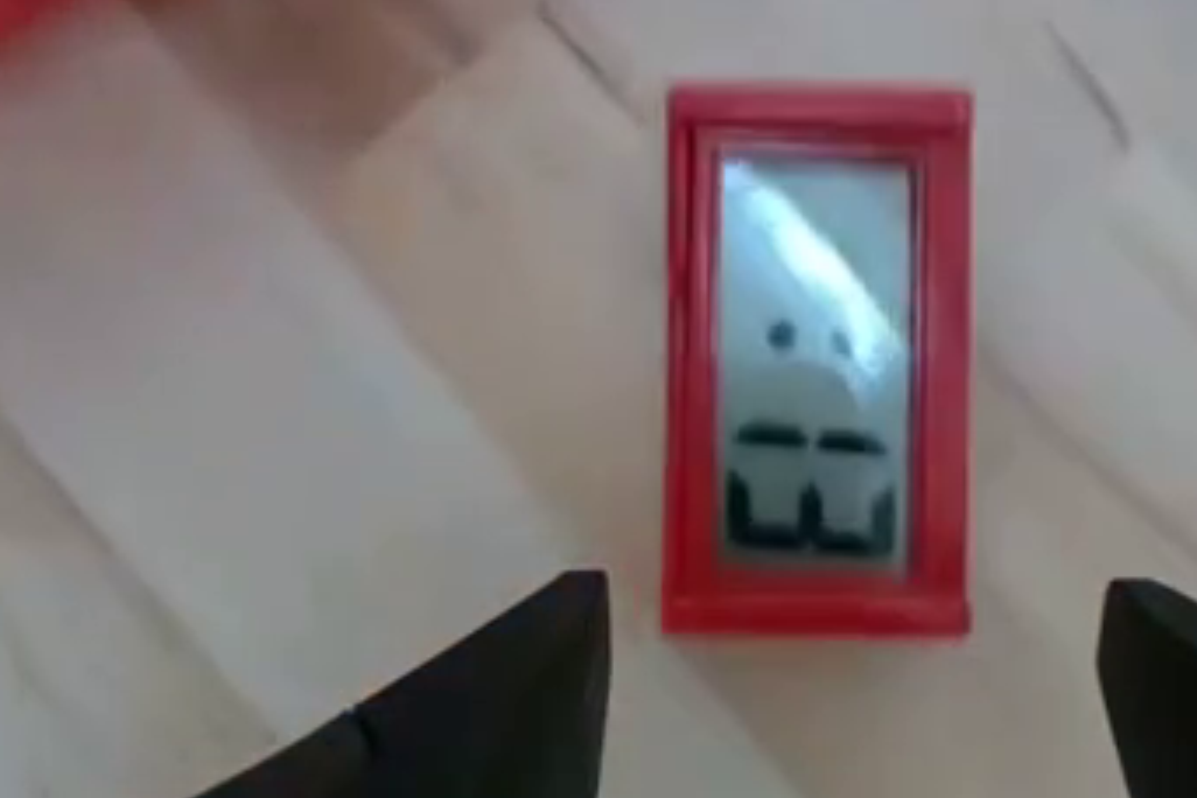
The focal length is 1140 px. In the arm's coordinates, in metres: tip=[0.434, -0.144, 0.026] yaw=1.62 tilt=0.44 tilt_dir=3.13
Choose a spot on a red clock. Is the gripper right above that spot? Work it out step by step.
Red clock: at (820, 358)
Where the gripper would land: (840, 605)
Offset right in the image ≈ -0.003 m
Offset up in the image ≈ 0.029 m
Image right, in the arm's axes = (cos(yaw), sin(yaw)) = (cos(1.62), sin(1.62)) = (-0.049, 0.999)
Image up, in the arm's axes = (-sin(yaw), cos(yaw)) = (-0.999, -0.049)
Move = offset right × image right + offset up × image up = -0.003 × (-0.049, 0.999) + 0.029 × (-0.999, -0.049) = (-0.029, -0.004) m
New position = tip + move = (0.434, -0.144) + (-0.029, -0.004) = (0.405, -0.148) m
Distance to move = √((-0.029)² + (-0.004)²) = 0.029 m
Lined up (within 0.02 m)? 0.029 ≥ 0.02, so no
